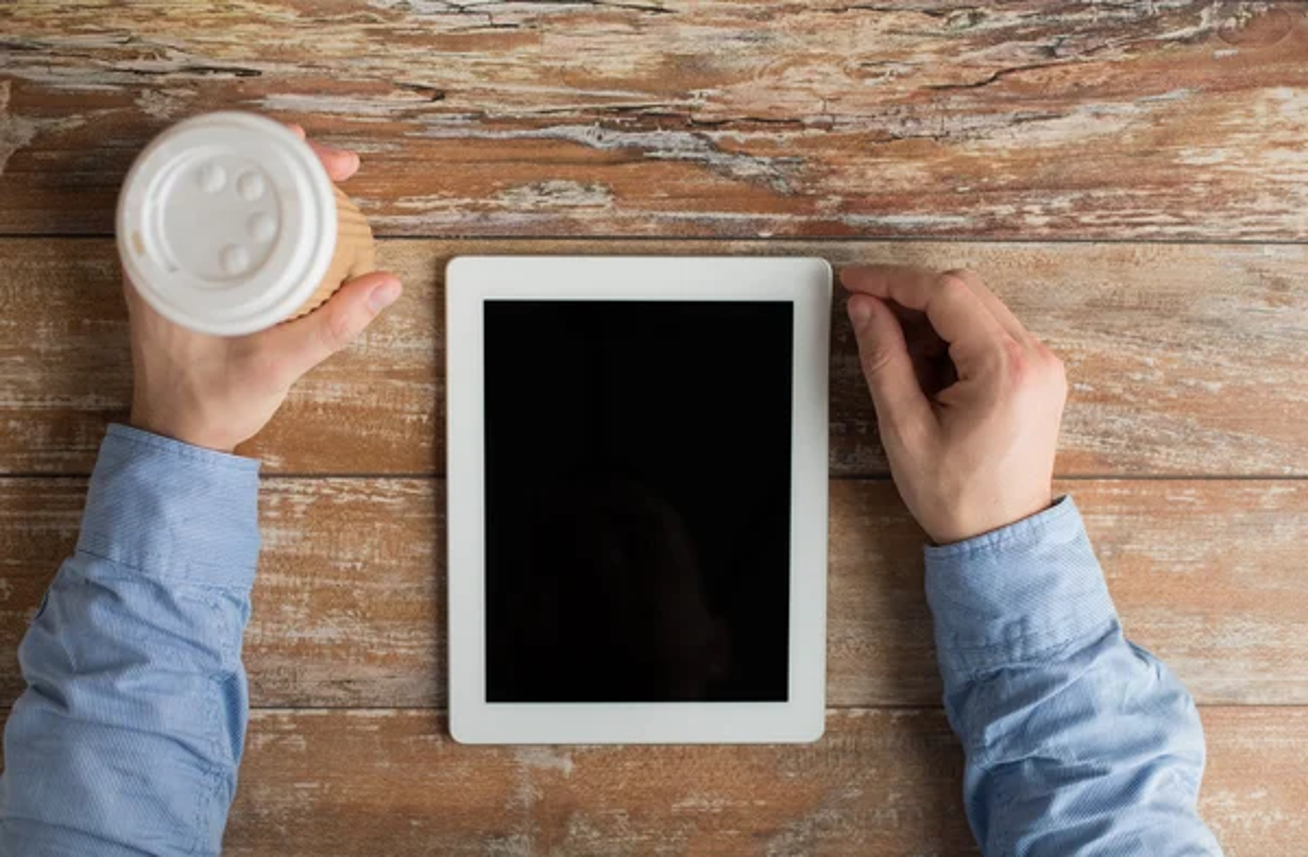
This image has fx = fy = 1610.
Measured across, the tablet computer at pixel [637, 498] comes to 19 cm.
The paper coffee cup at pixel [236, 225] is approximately 9 cm in width.
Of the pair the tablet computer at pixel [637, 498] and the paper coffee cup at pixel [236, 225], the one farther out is the tablet computer.
